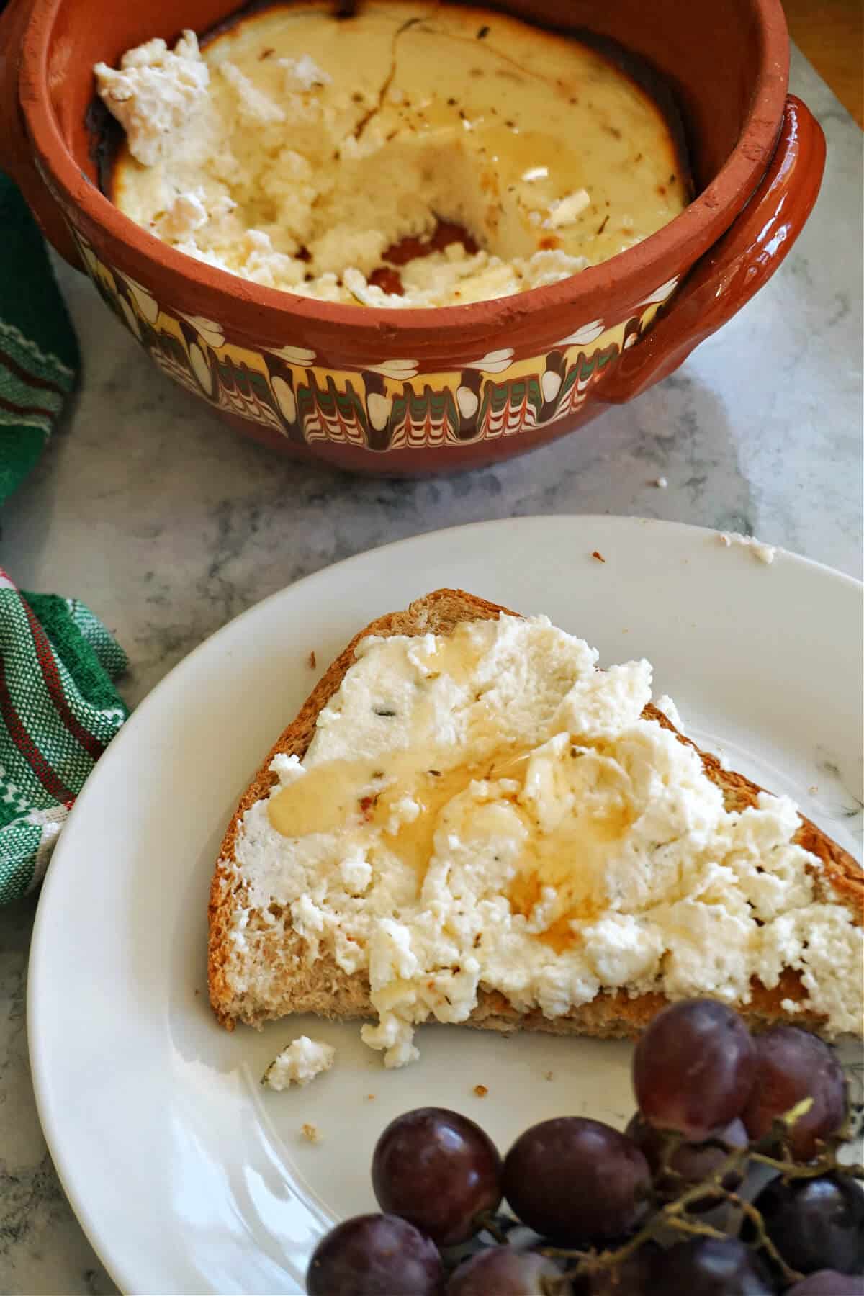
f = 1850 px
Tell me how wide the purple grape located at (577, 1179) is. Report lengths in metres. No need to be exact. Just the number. 0.02
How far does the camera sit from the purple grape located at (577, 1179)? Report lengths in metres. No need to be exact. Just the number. 0.30
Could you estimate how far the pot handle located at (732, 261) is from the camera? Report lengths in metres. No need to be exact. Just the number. 0.37
